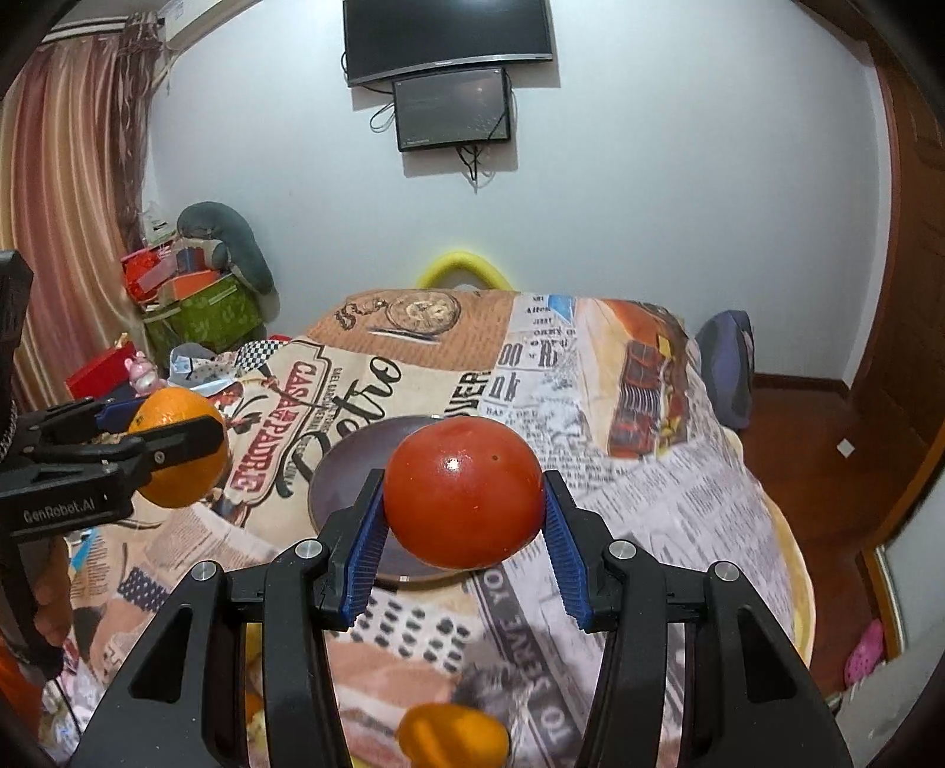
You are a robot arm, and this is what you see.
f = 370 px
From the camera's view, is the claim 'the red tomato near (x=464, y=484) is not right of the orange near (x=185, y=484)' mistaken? yes
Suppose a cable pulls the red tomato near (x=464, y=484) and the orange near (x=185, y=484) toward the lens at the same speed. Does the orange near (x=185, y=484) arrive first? no
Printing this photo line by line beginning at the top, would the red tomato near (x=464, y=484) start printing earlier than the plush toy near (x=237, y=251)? no
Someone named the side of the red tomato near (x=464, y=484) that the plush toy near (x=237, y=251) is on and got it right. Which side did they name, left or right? left
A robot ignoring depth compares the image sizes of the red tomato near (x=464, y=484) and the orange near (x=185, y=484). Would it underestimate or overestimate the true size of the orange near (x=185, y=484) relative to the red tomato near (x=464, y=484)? underestimate
